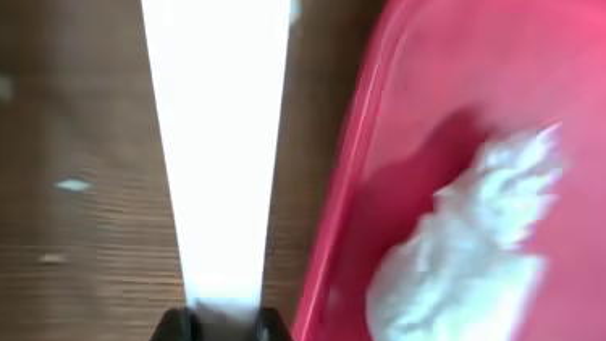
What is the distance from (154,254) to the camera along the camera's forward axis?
180mm

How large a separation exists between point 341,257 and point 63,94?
113mm

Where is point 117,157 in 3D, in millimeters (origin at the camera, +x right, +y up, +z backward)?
(-62, 4, -169)

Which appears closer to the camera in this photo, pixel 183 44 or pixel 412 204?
pixel 183 44

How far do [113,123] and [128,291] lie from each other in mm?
60

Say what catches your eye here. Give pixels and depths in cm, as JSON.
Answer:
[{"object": "white napkin", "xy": [461, 264], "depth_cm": 17.4}, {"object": "fork handle", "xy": [212, 70], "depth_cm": 8.3}]

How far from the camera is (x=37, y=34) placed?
152 mm

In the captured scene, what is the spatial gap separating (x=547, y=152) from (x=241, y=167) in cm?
15.6

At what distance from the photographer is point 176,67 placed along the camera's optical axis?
8.3cm

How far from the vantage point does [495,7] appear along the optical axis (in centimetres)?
18.6

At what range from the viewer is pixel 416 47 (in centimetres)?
18.3

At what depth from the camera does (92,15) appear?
0.155 metres

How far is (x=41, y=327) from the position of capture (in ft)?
0.574

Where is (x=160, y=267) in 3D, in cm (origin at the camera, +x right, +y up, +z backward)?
(-5.0, -3.4, -18.1)

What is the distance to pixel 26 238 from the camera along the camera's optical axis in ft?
0.546

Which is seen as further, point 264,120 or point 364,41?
point 364,41

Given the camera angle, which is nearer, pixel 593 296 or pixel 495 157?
pixel 495 157
